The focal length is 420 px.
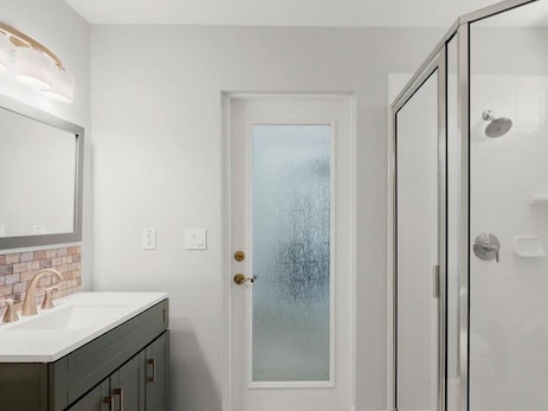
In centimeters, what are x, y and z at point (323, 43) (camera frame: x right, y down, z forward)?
(30, -96, 252)

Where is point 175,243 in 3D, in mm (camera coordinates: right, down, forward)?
(-576, 228, 2558)

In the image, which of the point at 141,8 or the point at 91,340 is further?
the point at 141,8

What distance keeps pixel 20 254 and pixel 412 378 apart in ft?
6.33

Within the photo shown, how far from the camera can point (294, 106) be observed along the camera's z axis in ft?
8.71

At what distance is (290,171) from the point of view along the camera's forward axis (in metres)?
2.65

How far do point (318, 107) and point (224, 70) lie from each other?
607 mm

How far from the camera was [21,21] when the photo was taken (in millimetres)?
2057

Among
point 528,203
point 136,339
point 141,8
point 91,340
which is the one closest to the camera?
point 528,203

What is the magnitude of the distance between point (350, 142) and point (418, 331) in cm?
121

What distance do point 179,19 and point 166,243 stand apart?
1.30 m

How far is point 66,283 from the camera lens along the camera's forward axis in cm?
235

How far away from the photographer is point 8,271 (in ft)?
6.26

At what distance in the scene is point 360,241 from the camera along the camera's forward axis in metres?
2.47

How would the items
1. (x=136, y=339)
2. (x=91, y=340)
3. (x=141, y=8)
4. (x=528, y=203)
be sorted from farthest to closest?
(x=141, y=8) > (x=136, y=339) > (x=91, y=340) > (x=528, y=203)

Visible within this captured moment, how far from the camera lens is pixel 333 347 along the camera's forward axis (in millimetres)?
2592

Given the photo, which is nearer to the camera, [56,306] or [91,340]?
[91,340]

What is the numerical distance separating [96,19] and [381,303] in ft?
7.71

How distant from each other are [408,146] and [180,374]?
6.09ft

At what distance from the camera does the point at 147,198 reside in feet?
8.47

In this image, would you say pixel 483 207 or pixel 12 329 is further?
pixel 12 329

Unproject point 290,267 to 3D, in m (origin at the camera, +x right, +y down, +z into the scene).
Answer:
(0.11, 0.39, 2.64)

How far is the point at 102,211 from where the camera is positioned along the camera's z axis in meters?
2.61
